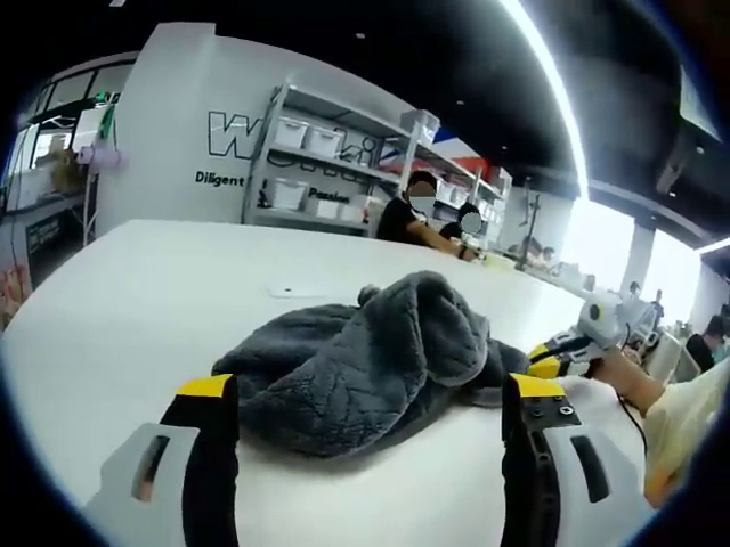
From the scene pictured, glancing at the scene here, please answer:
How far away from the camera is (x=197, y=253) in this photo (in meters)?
0.42

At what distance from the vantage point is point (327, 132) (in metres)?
1.85

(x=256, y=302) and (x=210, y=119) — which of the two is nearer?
(x=256, y=302)

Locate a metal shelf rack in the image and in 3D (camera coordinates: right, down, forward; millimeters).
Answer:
(331,171), at (-449, -1206, 2669)

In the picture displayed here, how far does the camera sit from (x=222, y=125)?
5.702 ft

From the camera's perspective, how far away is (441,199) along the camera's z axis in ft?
10.41

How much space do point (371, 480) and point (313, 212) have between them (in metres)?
2.36

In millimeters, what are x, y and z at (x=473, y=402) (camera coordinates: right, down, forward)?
(109, 135, 208)

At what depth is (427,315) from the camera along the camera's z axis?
0.17m

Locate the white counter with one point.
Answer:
(148, 308)

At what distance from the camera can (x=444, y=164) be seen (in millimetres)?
3224

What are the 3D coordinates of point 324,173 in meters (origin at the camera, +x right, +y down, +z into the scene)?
(-0.524, -1.164, 2.635)

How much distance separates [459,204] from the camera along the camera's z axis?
3409mm

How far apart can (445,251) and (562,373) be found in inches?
48.88

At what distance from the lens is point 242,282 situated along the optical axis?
35.9cm

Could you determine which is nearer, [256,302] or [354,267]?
[256,302]

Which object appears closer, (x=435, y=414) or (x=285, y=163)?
(x=435, y=414)

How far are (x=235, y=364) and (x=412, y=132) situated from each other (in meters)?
2.81

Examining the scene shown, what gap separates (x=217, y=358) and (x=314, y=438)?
5.26 inches
